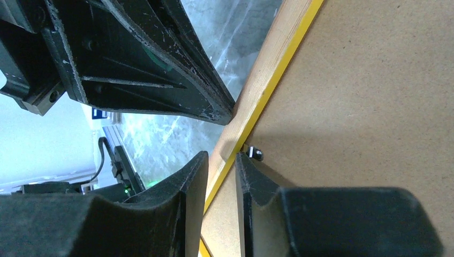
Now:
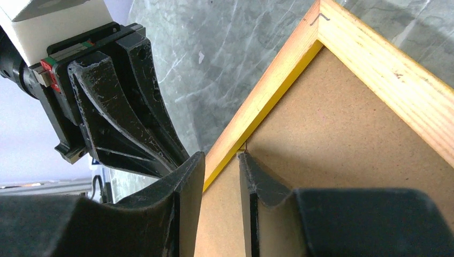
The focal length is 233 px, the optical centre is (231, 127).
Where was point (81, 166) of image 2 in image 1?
[79, 152]
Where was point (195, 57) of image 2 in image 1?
out of view
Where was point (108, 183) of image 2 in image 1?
[120, 146]
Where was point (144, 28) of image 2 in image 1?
out of view
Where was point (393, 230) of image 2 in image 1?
on the gripper
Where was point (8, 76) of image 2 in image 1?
out of view
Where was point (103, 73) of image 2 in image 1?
out of view
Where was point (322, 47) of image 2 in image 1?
out of view
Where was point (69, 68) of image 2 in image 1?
out of view
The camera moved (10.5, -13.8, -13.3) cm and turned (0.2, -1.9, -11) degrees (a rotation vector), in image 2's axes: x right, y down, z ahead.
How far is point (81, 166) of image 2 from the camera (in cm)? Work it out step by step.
In image 1: (79, 152)
Lens distortion: small
Without the rotation = (79, 152) rotated by (-0.2, 1.9, 11) degrees = (88, 124)
Parallax in y = 124 - 166 = -42 px
Pixels from centre = 124 - 127 = -3 px
Depth = (focal length * move down - pixels from centre * move ahead) / parallax = (233 * (-13.8) - (-3) * (-13.3)) / (-42) = (-3215.4 - 39.9) / (-42) = -3255.3 / (-42) = 77.5 cm
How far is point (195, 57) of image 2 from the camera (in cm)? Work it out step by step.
In image 1: out of view, so can't triangulate
Depth by eye ≈ 23.6 cm
